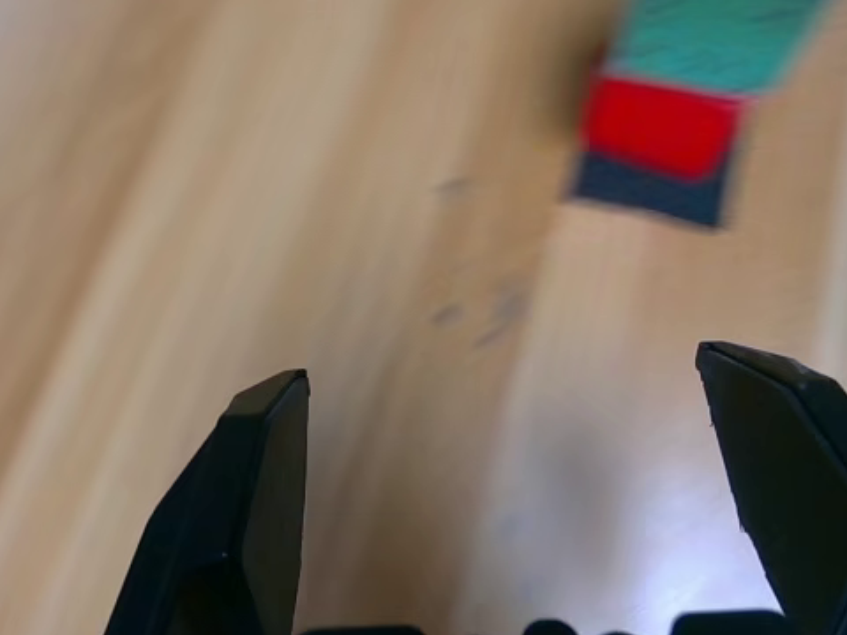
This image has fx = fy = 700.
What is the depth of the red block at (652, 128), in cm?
19.7
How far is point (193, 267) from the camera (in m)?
0.223
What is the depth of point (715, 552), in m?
0.186
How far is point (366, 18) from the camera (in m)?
0.244
